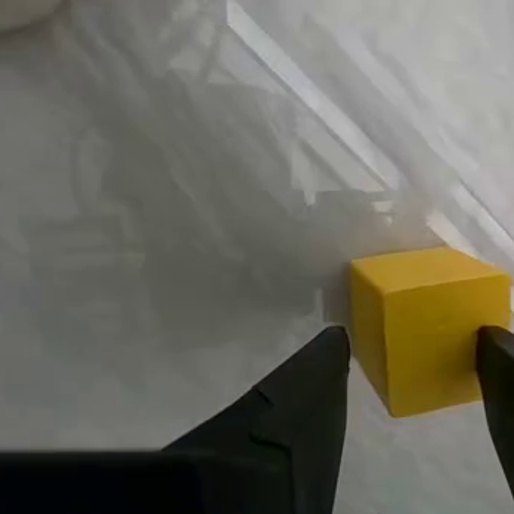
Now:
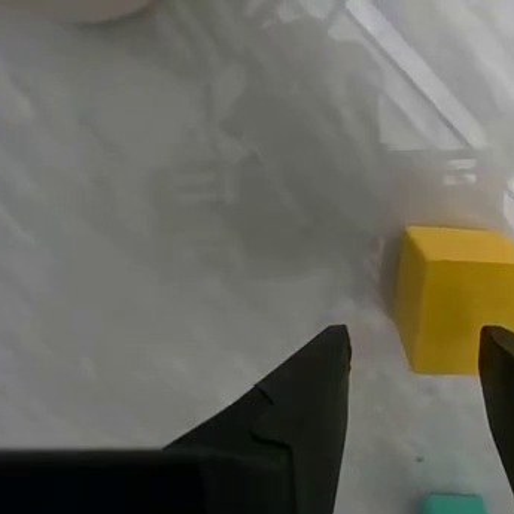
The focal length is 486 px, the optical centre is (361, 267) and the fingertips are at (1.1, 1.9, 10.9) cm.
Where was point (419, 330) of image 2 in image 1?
[387, 370]
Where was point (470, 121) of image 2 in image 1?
[383, 160]
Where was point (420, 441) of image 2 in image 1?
[379, 498]
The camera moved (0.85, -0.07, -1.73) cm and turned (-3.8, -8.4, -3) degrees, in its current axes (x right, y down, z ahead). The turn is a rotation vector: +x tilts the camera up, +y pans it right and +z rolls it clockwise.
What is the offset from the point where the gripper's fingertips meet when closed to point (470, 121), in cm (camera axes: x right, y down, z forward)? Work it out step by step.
In image 1: (383, 160)
Lens distortion: small
Without the rotation = (383, 160) rotated by (3.8, 8.4, 3) degrees = (463, 127)
Parallax in x = 463 − 470 = -7 px, too small to triangulate
Estimated depth ≈ 13.7 cm
Right of the camera = (x − centre x) × depth ÷ focal length = (470 − 361) × 13.7 ÷ 486 = 3.1 cm
Down from the camera = (y − centre y) × depth ÷ focal length = (121 − 267) × 13.7 ÷ 486 = -4.1 cm
Offset = (right, down, depth) − fingertips = (3.1, -4.1, 13.7) − (1.1, 1.9, 10.9) = (2.0, -6.0, 2.8) cm
Is that point where the fingertips would close? no
